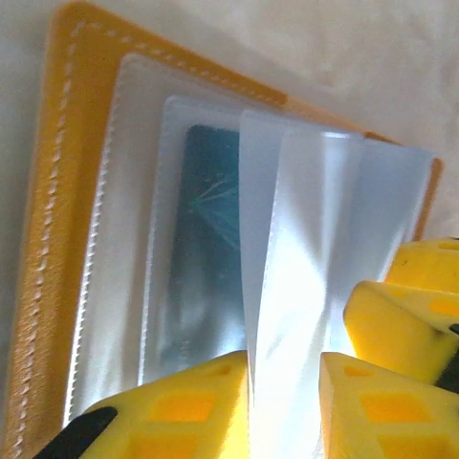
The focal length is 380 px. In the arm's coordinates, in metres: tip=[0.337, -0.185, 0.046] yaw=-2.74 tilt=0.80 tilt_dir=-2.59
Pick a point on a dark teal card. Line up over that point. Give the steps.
Dark teal card: pixel (208, 238)
Going straight down, the gripper lands at: (218, 323)
Gap right in the picture: about -0.001 m
Gap up in the picture: about 0.026 m
Picture right, in the arm's axes = (cos(yaw), sin(yaw)) = (cos(-2.74), sin(-2.74)) = (-0.920, -0.391)
Picture up, in the arm's axes = (-sin(yaw), cos(yaw)) = (0.391, -0.920)
Move = gap right * picture right + gap up * picture up = -0.001 * (-0.920, -0.391) + 0.026 * (0.391, -0.920) = (0.011, -0.024) m
Target = tip + move = (0.337, -0.185) + (0.011, -0.024) = (0.348, -0.209) m
Distance to move = sqrt(0.011^2 + (-0.024)^2) = 0.026 m
Lined up before the move (within 0.02 m)? 0.026 >= 0.02, so no
